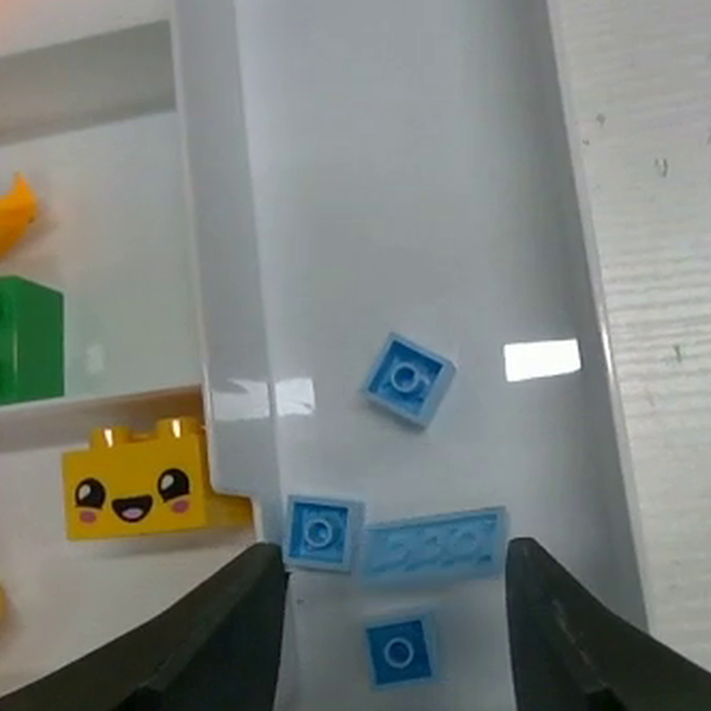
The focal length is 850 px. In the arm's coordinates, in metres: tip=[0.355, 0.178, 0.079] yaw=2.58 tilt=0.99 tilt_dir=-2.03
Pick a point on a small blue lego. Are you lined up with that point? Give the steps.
Small blue lego: at (403, 652)
Where the gripper would land if it went straight down: (437, 555)
Gap right in the picture ≈ -0.007 m
Gap up in the picture ≈ -0.022 m
Picture right, in the arm's axes = (cos(yaw), sin(yaw)) = (cos(2.58), sin(2.58)) = (-0.846, 0.533)
Picture up, in the arm's axes = (-sin(yaw), cos(yaw)) = (-0.533, -0.846)
Move = gap right * picture right + gap up * picture up = -0.007 * (-0.846, 0.533) + (-0.022) * (-0.533, -0.846) = (0.018, 0.015) m
New position = tip + move = (0.355, 0.178) + (0.018, 0.015) = (0.373, 0.193) m
Distance to move = sqrt(0.018^2 + 0.015^2) = 0.023 m
Lined up (within 0.02 m)? 0.023 >= 0.02, so no
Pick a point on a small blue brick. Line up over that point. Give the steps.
Small blue brick: at (407, 380)
Where the gripper would land if it went straight down: (437, 555)
Gap right in the picture ≈ -0.005 m
Gap up in the picture ≈ 0.040 m
Picture right, in the arm's axes = (cos(yaw), sin(yaw)) = (cos(2.58), sin(2.58)) = (-0.846, 0.533)
Picture up, in the arm's axes = (-sin(yaw), cos(yaw)) = (-0.533, -0.846)
Move = gap right * picture right + gap up * picture up = -0.005 * (-0.846, 0.533) + 0.040 * (-0.533, -0.846) = (-0.017, -0.037) m
New position = tip + move = (0.355, 0.178) + (-0.017, -0.037) = (0.338, 0.141) m
Distance to move = sqrt((-0.017)^2 + (-0.037)^2) = 0.041 m
Already lined up (within 0.02 m)? 0.041 >= 0.02, so no
